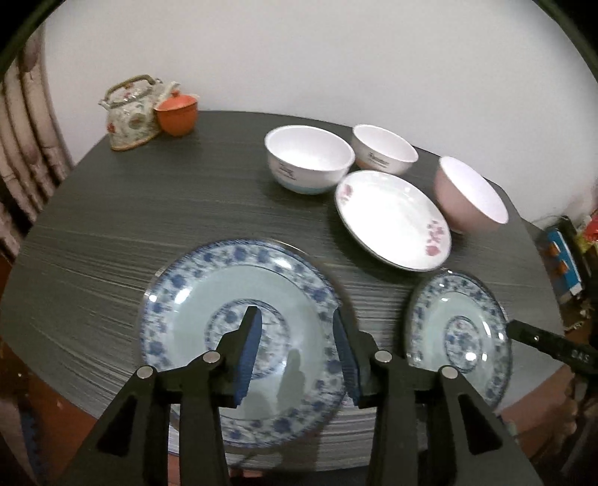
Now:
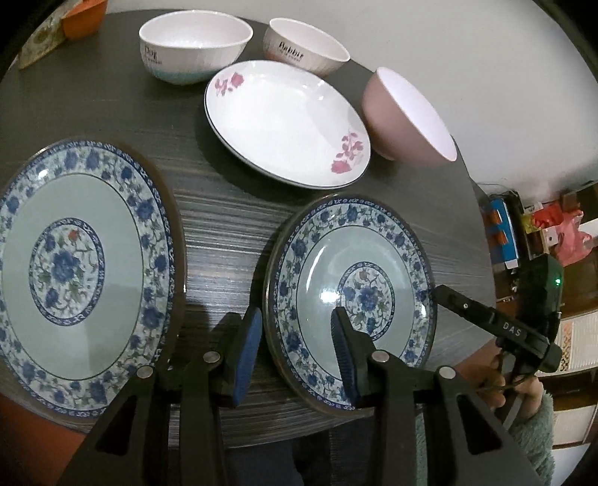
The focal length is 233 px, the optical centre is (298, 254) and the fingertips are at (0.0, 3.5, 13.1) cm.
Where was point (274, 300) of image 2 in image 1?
[412, 347]
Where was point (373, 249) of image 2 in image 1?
[462, 306]
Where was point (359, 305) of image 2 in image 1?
[459, 347]
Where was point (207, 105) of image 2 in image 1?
[341, 214]
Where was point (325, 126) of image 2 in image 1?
[415, 219]
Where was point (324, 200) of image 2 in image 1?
[429, 277]
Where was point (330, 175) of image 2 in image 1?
[427, 258]
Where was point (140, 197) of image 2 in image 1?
[314, 286]
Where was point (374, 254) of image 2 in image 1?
[463, 309]
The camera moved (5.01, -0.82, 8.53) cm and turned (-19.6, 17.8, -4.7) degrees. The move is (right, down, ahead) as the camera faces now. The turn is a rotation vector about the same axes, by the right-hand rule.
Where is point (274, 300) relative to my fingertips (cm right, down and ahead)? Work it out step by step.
Match in image 1: (412, 347)
Lens distortion: too large to triangulate
Depth by eye ≈ 14.2 cm
Right of the camera = (x − centre x) × depth / focal length = (274 − 298) × 14.2 / 233 = -1.5 cm
Down from the camera = (y − centre y) × depth / focal length = (300 − 254) × 14.2 / 233 = 2.8 cm
Offset = (right, down, depth) − fingertips = (-1.5, 2.8, 14.2) − (0.0, 3.5, 13.1) = (-1.5, -0.7, 1.1) cm
Between the fingers? maybe
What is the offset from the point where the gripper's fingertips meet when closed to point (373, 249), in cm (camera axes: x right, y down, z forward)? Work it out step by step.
Match in image 1: (462, 306)
Lens distortion: too large to triangulate
Depth by eye ≈ 21.2 cm
Right of the camera ≈ 7.1 cm
Down from the camera ≈ -0.4 cm
Offset = (right, down, depth) − fingertips = (7.1, -0.4, 21.2) − (0.0, 3.5, 13.1) = (7.1, -3.9, 8.1) cm
Between the fingers? no
